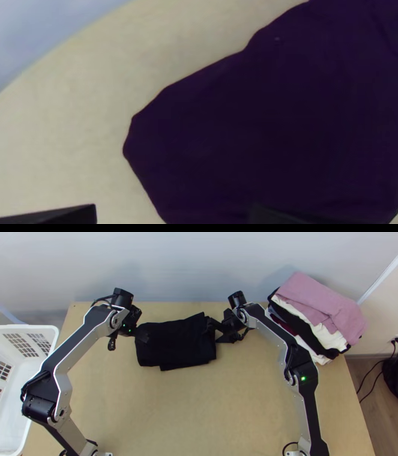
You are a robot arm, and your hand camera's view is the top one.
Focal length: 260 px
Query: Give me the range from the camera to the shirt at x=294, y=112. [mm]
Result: 217 mm
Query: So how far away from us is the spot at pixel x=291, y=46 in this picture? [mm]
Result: 241 mm
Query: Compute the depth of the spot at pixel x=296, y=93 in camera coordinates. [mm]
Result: 223 mm
